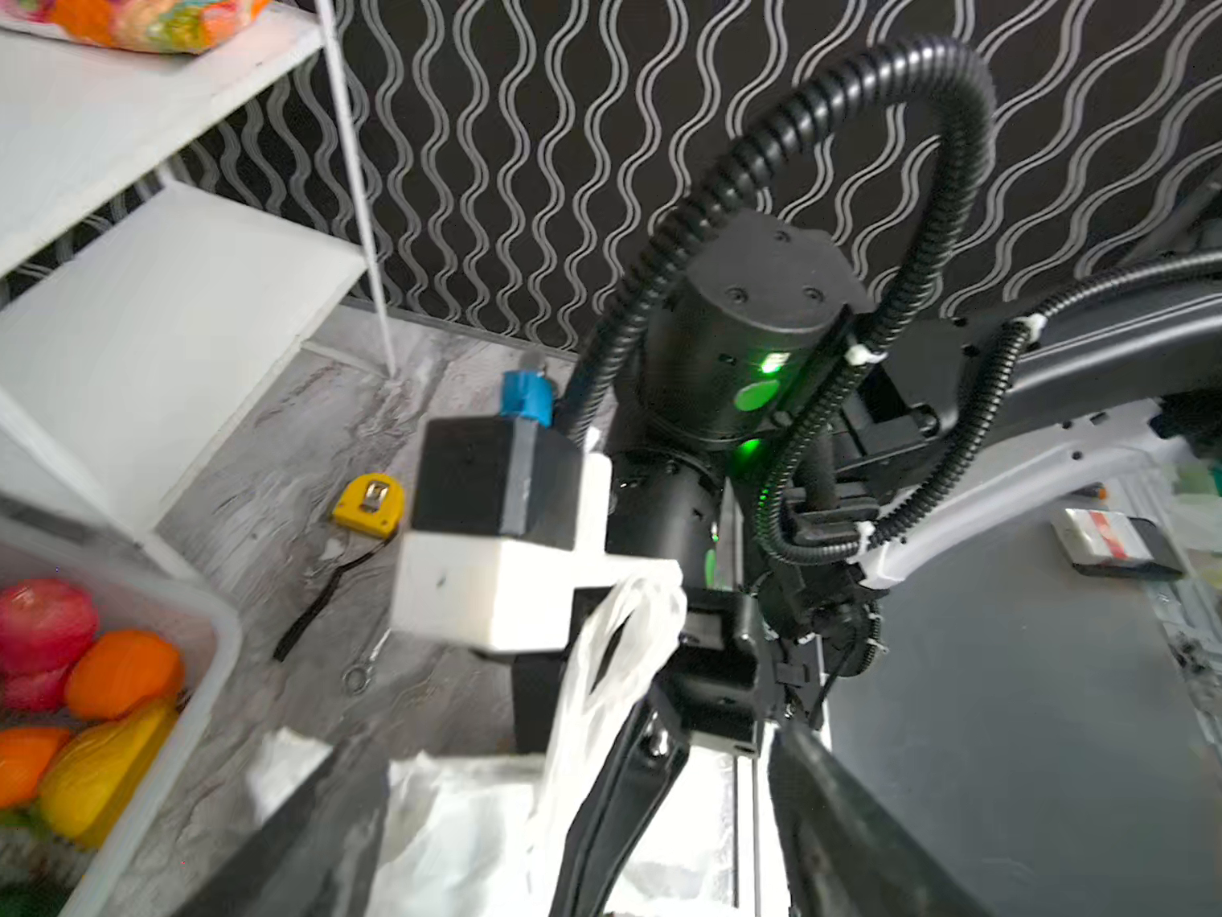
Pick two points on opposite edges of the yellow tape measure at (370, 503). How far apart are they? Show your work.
Real size ≈ 5.7 cm
Opposite edges: (360, 531), (382, 474)
Apparent size = √((382 - 360)² + (531 - 474)²) = 61 px
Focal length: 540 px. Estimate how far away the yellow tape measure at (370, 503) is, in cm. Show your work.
Depth = focal length · real size / apparent size = 540 · 5.7 / 61 = 50.5 cm
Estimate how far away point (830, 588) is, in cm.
41.5
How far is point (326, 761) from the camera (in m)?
0.084
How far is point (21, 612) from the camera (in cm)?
34.8
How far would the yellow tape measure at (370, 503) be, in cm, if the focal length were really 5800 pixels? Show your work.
Depth = focal length · real size / apparent size = 5800 · 5.7 / 61 = 542.0 cm
